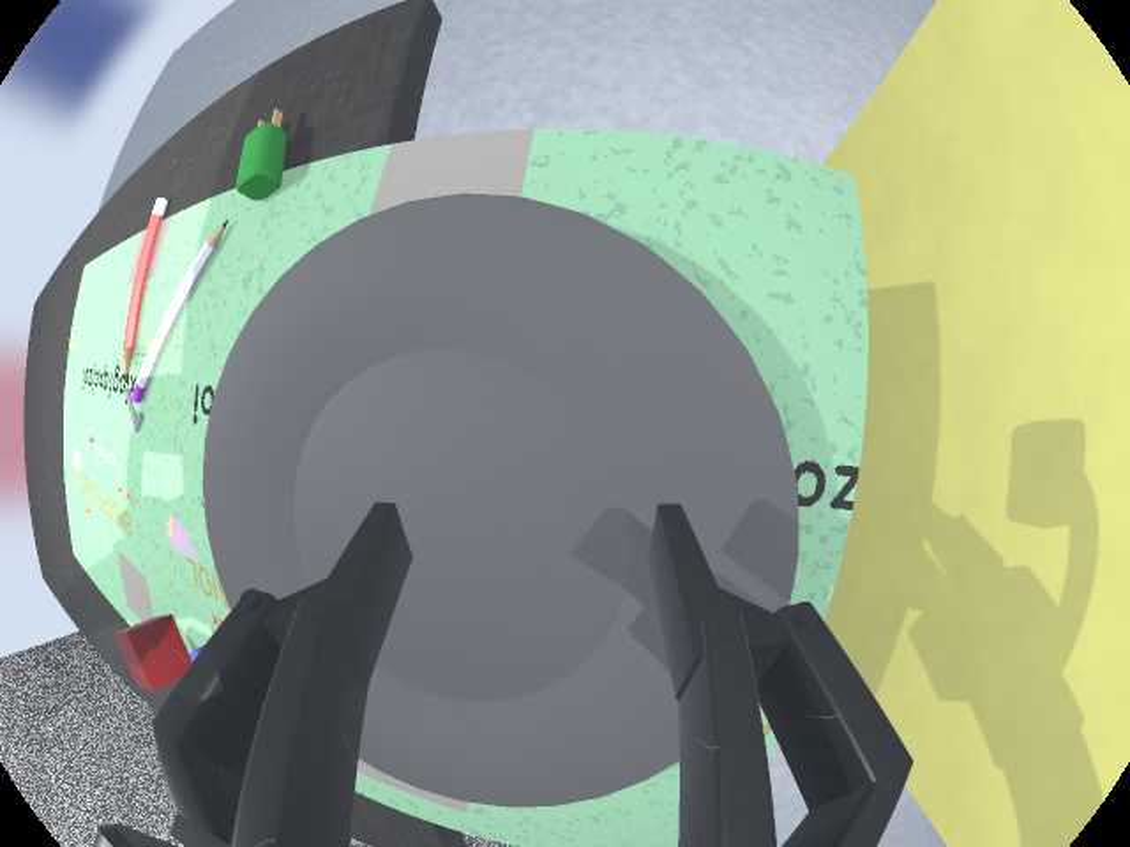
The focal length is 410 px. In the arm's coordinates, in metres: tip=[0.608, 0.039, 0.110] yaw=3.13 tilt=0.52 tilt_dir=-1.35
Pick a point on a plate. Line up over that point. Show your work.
Plate: at (500, 480)
Spot straight below the gripper: (550, 505)
Offset right in the picture ~ -0.017 m
Offset up in the picture ~ 0.008 m
Picture right, in the arm's axes = (cos(yaw), sin(yaw)) = (cos(3.13), sin(3.13)) = (-1.000, 0.012)
Picture up, in the arm's axes = (-sin(yaw), cos(yaw)) = (-0.012, -1.000)
Move = offset right * picture right + offset up * picture up = -0.017 * (-1.000, 0.012) + 0.008 * (-0.012, -1.000) = (0.017, -0.008) m
Target = tip + move = (0.608, 0.039) + (0.017, -0.008) = (0.625, 0.031) m
Distance to move = sqrt(0.017**2 + (-0.008)**2) = 0.019 m
Lined up already (within 0.02 m)? 0.019 < 0.02, so yes
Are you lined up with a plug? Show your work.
Plug: at (262, 159)
Spot straight below the gripper: (550, 505)
Offset right in the picture ~ -0.144 m
Offset up in the picture ~ 0.158 m
Picture right, in the arm's axes = (cos(yaw), sin(yaw)) = (cos(3.13), sin(3.13)) = (-1.000, 0.012)
Picture up, in the arm's axes = (-sin(yaw), cos(yaw)) = (-0.012, -1.000)
Move = offset right * picture right + offset up * picture up = -0.144 * (-1.000, 0.012) + 0.158 * (-0.012, -1.000) = (0.142, -0.160) m
Target = tip + move = (0.608, 0.039) + (0.142, -0.160) = (0.750, -0.121) m
Distance to move = sqrt(0.142**2 + (-0.160)**2) = 0.214 m
Lined up (within 0.02 m)? 0.214 >= 0.02, so no
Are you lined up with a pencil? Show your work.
Pencil: at (175, 311)
Spot straight below the gripper: (550, 505)
Offset right in the picture ~ -0.229 m
Offset up in the picture ~ 0.095 m
Picture right, in the arm's axes = (cos(yaw), sin(yaw)) = (cos(3.13), sin(3.13)) = (-1.000, 0.012)
Picture up, in the arm's axes = (-sin(yaw), cos(yaw)) = (-0.012, -1.000)
Move = offset right * picture right + offset up * picture up = -0.229 * (-1.000, 0.012) + 0.095 * (-0.012, -1.000) = (0.228, -0.098) m
Target = tip + move = (0.608, 0.039) + (0.228, -0.098) = (0.836, -0.059) m
Distance to move = sqrt(0.228**2 + (-0.098)**2) = 0.248 m
Lined up (within 0.02 m)? 0.248 >= 0.02, so no
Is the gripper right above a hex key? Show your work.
Hex key: at (133, 413)
Spot straight below the gripper: (550, 505)
Offset right in the picture ~ -0.298 m
Offset up in the picture ~ 0.036 m
Picture right, in the arm's axes = (cos(yaw), sin(yaw)) = (cos(3.13), sin(3.13)) = (-1.000, 0.012)
Picture up, in the arm's axes = (-sin(yaw), cos(yaw)) = (-0.012, -1.000)
Move = offset right * picture right + offset up * picture up = -0.298 * (-1.000, 0.012) + 0.036 * (-0.012, -1.000) = (0.298, -0.040) m
Target = tip + move = (0.608, 0.039) + (0.298, -0.040) = (0.906, -0.001) m
Distance to move = sqrt(0.298**2 + (-0.040)**2) = 0.301 m
Lined up (within 0.02 m)? 0.301 >= 0.02, so no
